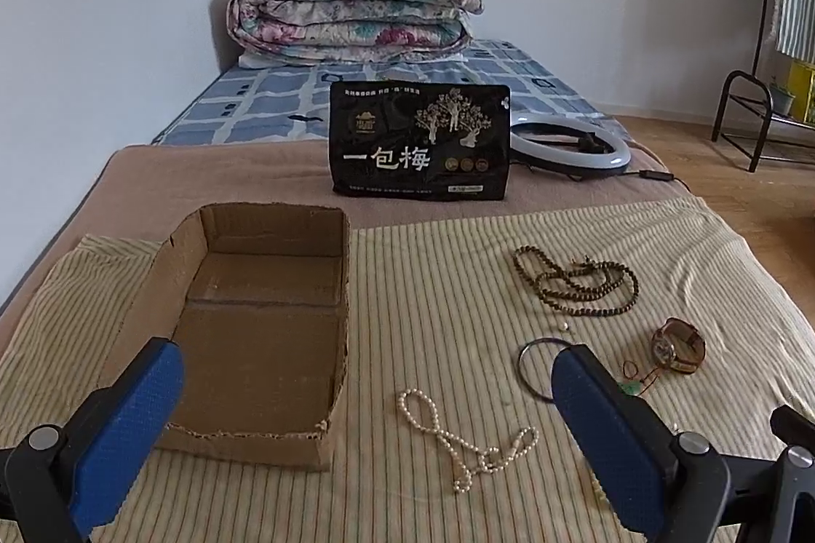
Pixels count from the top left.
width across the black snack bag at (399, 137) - 15.0 centimeters
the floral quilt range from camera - 119.5 centimeters
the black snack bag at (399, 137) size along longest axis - 23.3 centimeters
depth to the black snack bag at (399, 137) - 57.1 centimeters
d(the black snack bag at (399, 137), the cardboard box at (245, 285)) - 27.2 centimeters
